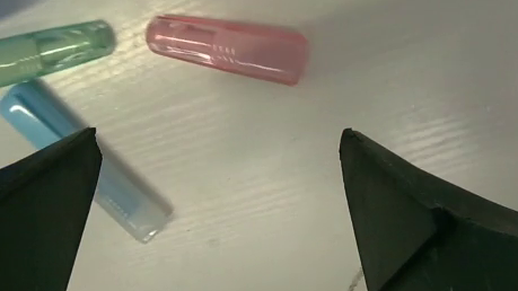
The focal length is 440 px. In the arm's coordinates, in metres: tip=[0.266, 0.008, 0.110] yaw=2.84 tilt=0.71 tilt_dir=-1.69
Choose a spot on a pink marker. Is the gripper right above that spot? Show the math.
Pink marker: at (226, 50)
Spot straight below the gripper: (252, 88)
Gap right in the picture: about -0.013 m
Gap up in the picture: about 0.022 m
Picture right, in the arm's axes = (cos(yaw), sin(yaw)) = (cos(2.84), sin(2.84)) = (-0.955, 0.297)
Picture up, in the arm's axes = (-sin(yaw), cos(yaw)) = (-0.297, -0.955)
Move = gap right * picture right + gap up * picture up = -0.013 * (-0.955, 0.297) + 0.022 * (-0.297, -0.955) = (0.006, -0.025) m
Goal = tip + move = (0.266, 0.008) + (0.006, -0.025) = (0.272, -0.017) m
Length of the move = sqrt(0.006^2 + (-0.025)^2) = 0.026 m
Lined up (within 0.02 m)? 0.026 >= 0.02, so no
